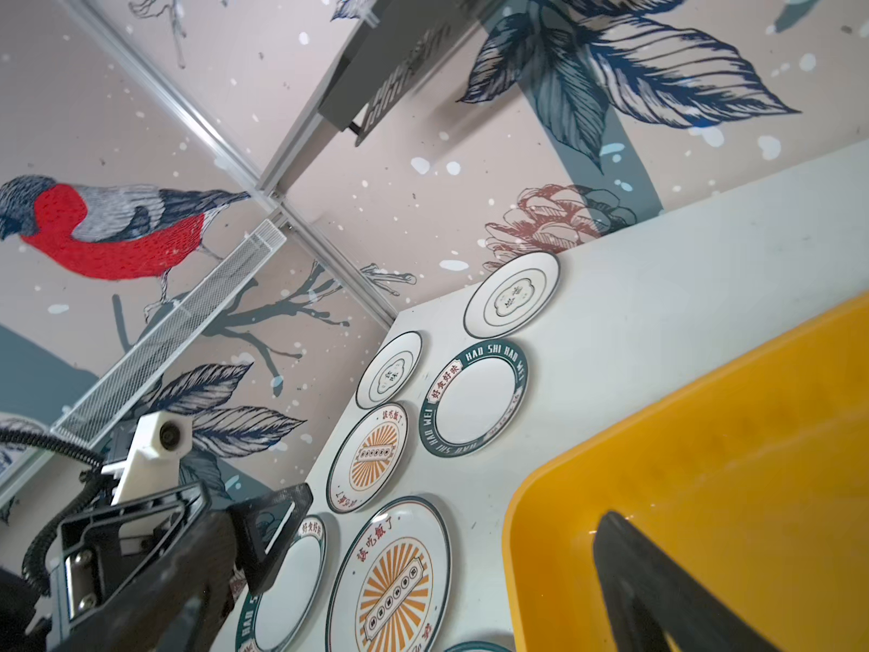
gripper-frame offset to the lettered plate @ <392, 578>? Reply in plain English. Move the gripper 2.6 centimetres left, 33.8 centimetres down and 18.6 centimetres forward.
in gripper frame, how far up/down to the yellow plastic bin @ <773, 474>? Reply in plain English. For the arm to point straight at the yellow plastic bin @ <773, 474>, its up/down shift in gripper coordinates is 10.8 centimetres down.
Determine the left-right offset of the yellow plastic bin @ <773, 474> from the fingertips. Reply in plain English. Roughly 24.3 centimetres right for the yellow plastic bin @ <773, 474>.
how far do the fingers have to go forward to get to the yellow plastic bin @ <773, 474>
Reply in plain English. 11.8 centimetres forward.
